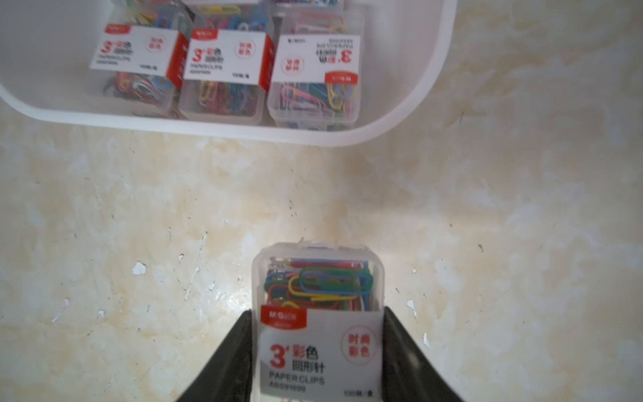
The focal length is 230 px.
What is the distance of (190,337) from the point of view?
19.3cm

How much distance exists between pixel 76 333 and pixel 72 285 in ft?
0.139

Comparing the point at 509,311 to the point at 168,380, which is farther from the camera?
the point at 168,380

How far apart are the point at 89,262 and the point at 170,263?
3.06 inches

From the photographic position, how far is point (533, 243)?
0.158m

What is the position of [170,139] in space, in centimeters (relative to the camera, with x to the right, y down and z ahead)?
(-11.8, -4.3, 18.4)

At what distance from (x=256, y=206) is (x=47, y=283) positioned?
0.685 feet

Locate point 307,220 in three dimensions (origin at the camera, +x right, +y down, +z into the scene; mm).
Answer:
(-6, 18, 176)

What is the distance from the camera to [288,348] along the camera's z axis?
0.285ft

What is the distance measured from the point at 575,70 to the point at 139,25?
289mm

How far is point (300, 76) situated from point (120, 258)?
208mm

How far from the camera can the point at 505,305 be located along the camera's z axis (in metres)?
0.163

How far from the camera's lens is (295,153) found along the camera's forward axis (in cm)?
17.4

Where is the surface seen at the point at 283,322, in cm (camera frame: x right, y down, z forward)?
(-1.3, 4.6, 8.8)

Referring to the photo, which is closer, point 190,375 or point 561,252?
point 561,252

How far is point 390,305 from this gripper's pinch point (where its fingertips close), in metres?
0.100

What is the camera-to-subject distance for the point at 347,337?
87mm

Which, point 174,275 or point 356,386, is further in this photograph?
point 174,275

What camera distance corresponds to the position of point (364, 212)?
0.171 meters

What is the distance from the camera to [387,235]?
169 mm

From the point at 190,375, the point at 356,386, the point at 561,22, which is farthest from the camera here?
the point at 190,375

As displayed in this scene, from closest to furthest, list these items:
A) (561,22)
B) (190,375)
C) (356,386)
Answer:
(356,386), (561,22), (190,375)

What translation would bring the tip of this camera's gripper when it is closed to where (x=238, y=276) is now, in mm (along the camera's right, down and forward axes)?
(-64, 11, 90)

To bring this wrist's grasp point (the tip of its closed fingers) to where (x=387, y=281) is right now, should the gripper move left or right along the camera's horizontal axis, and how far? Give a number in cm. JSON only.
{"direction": "right", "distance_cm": 5.5}

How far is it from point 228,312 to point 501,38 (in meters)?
0.277

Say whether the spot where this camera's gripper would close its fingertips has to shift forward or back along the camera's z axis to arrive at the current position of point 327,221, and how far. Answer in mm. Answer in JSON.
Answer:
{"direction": "forward", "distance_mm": 79}

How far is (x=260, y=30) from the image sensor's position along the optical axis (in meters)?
0.145
